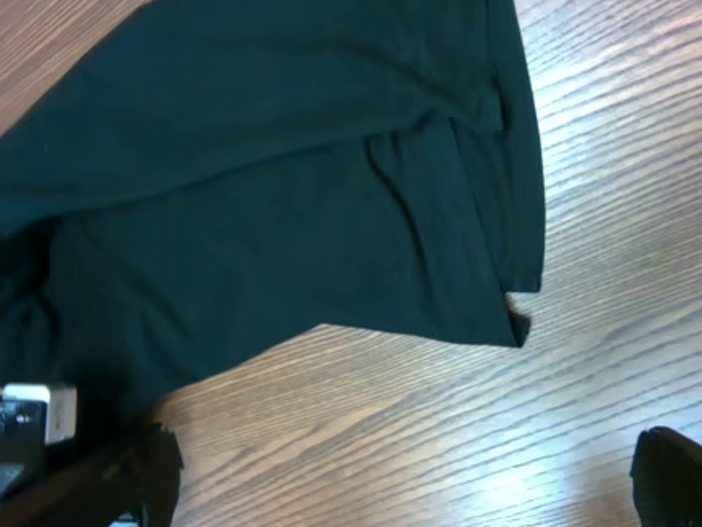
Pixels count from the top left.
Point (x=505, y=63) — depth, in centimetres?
32.1 centimetres

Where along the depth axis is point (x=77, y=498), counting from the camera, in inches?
2.8 inches

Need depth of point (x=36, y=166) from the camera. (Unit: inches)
17.4 inches

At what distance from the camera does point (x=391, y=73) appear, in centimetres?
34.6 centimetres

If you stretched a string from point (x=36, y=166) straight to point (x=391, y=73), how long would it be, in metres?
0.298 metres

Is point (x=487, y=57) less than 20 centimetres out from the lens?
no

